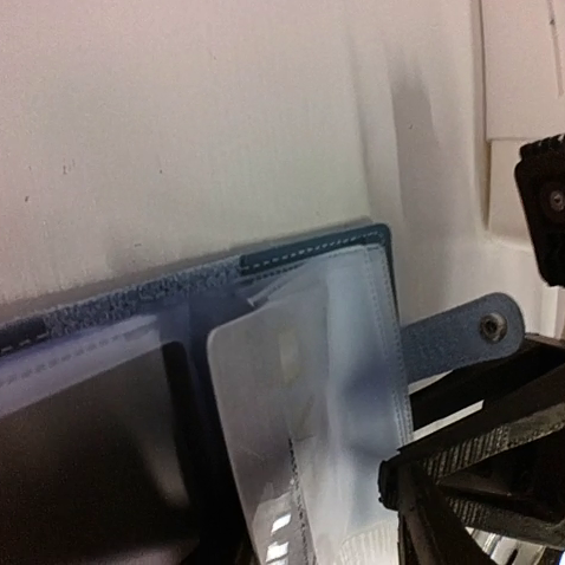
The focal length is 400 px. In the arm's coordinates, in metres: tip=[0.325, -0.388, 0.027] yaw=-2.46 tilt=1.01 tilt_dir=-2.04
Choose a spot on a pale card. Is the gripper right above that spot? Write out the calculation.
Pale card: pixel (283, 411)
Going straight down, the gripper lands at: (318, 474)
Error right in the image ≈ -0.011 m
Error up in the image ≈ 0.023 m
Image right, in the arm's axes = (cos(yaw), sin(yaw)) = (cos(-2.46), sin(-2.46)) = (-0.777, -0.630)
Image up, in the arm's axes = (-sin(yaw), cos(yaw)) = (0.630, -0.777)
Move = error right × image right + error up × image up = -0.011 × (-0.777, -0.630) + 0.023 × (0.630, -0.777) = (0.023, -0.011) m
Target = tip + move = (0.325, -0.388) + (0.023, -0.011) = (0.348, -0.399) m
Distance to move = √(0.023² + (-0.011)²) = 0.025 m
Lined up (within 0.02 m)? 0.025 ≥ 0.02, so no
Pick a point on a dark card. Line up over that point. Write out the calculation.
Dark card: pixel (79, 459)
Going straight down, the gripper lands at: (318, 474)
Error right in the image ≈ -0.054 m
Error up in the image ≈ 0.023 m
Image right, in the arm's axes = (cos(yaw), sin(yaw)) = (cos(-2.46), sin(-2.46)) = (-0.777, -0.630)
Image up, in the arm's axes = (-sin(yaw), cos(yaw)) = (0.630, -0.777)
Move = error right × image right + error up × image up = -0.054 × (-0.777, -0.630) + 0.023 × (0.630, -0.777) = (0.056, 0.016) m
Target = tip + move = (0.325, -0.388) + (0.056, 0.016) = (0.381, -0.372) m
Distance to move = √(0.056² + 0.016²) = 0.058 m
Lined up already (within 0.02 m)? 0.058 ≥ 0.02, so no
